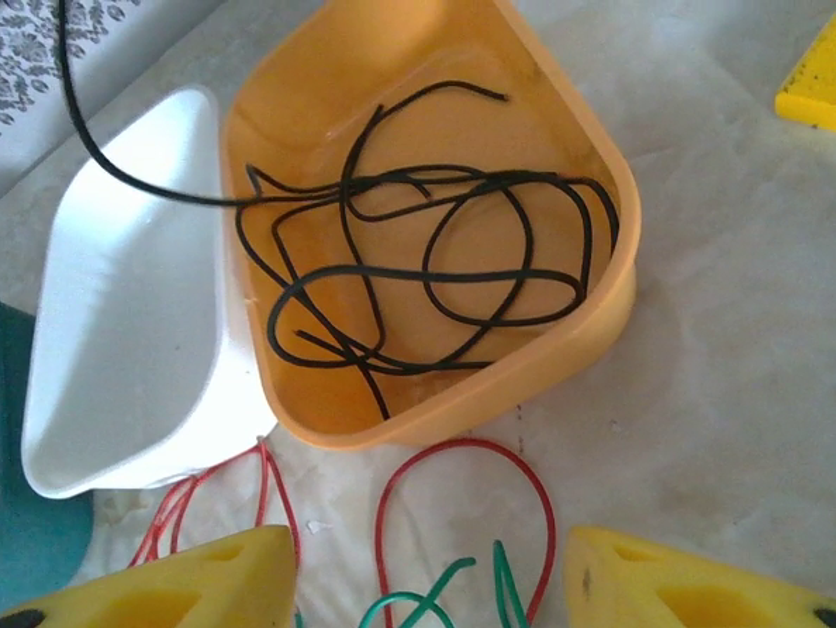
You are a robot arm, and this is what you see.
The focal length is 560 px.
For the white tray near <117, 324> to end up at the orange tray near <601, 331>, does it shift right or left? Right
Along the camera's depth axis, is the orange tray near <601, 331> farther or closer than the white tray near <117, 324>? Closer
